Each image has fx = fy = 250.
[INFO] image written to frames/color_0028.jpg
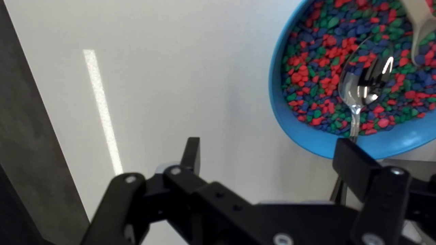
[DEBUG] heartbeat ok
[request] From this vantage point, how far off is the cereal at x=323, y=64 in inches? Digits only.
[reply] 8.4
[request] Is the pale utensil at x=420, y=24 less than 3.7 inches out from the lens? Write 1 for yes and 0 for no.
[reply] 0
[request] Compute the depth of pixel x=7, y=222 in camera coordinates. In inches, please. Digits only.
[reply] 83.5
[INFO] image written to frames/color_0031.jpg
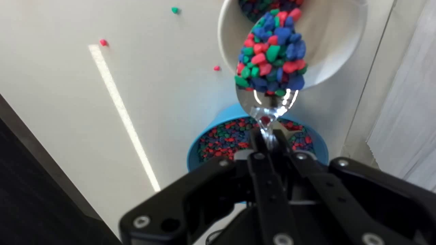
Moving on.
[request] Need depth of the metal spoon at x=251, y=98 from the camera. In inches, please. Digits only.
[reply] 6.3
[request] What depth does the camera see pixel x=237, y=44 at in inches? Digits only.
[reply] 6.8
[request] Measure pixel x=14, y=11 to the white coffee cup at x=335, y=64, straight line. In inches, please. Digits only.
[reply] 12.7
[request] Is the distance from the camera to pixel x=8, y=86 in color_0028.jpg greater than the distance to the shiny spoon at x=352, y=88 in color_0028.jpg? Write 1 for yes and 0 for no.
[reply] 1
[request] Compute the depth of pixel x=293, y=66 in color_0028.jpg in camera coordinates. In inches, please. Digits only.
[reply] 8.5
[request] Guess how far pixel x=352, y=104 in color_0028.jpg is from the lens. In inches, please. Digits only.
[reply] 9.0
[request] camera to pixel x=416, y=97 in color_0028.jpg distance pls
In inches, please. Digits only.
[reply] 8.8
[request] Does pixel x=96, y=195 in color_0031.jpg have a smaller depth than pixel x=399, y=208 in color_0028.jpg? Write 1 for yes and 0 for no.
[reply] 0
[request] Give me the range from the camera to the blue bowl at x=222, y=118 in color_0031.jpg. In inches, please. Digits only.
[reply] 11.1
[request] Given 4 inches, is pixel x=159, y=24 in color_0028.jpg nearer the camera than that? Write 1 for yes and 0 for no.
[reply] 0
